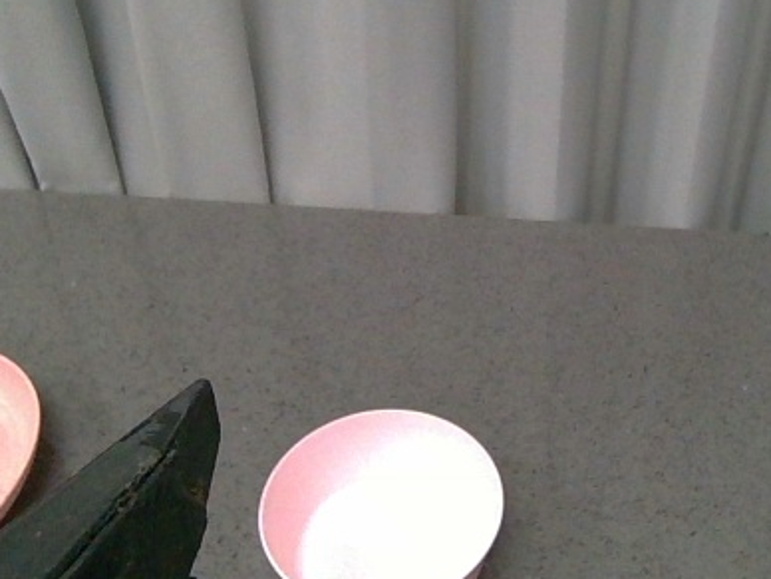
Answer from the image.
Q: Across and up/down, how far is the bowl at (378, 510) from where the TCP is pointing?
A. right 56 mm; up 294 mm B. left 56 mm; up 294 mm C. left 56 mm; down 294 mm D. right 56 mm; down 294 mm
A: C. left 56 mm; down 294 mm
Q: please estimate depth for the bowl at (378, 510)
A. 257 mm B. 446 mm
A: B. 446 mm
